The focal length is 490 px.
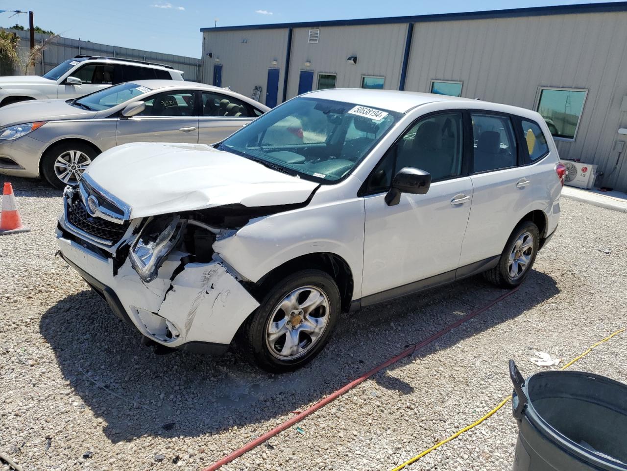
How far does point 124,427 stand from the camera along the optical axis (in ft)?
8.71

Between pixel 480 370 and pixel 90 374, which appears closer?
pixel 90 374

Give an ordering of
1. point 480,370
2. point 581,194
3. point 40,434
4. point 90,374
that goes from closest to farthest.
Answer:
point 40,434
point 90,374
point 480,370
point 581,194

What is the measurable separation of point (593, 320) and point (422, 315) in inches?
67.9

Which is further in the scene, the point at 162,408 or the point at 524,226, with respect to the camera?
the point at 524,226

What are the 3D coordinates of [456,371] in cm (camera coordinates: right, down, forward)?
(104, 98, 358)

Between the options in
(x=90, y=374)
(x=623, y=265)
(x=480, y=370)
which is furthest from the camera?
(x=623, y=265)

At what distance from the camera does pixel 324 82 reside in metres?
19.8

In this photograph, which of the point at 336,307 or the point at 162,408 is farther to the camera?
the point at 336,307

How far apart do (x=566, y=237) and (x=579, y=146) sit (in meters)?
6.21

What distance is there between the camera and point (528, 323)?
14.8ft

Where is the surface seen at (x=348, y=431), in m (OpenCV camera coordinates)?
(0.20, 1.12, 2.83)

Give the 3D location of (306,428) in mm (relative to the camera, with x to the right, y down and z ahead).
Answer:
(-41, 1104, 2830)

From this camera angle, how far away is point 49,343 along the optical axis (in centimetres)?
331

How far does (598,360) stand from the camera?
3.95 m

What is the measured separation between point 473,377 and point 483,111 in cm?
230

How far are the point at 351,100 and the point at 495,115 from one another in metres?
1.42

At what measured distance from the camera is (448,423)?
3.01 meters

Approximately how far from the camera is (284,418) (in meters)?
2.88

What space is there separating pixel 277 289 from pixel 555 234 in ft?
20.0

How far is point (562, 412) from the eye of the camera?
7.49ft

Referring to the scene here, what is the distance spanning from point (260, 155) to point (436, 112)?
1.42 meters

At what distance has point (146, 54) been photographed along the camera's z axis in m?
24.6
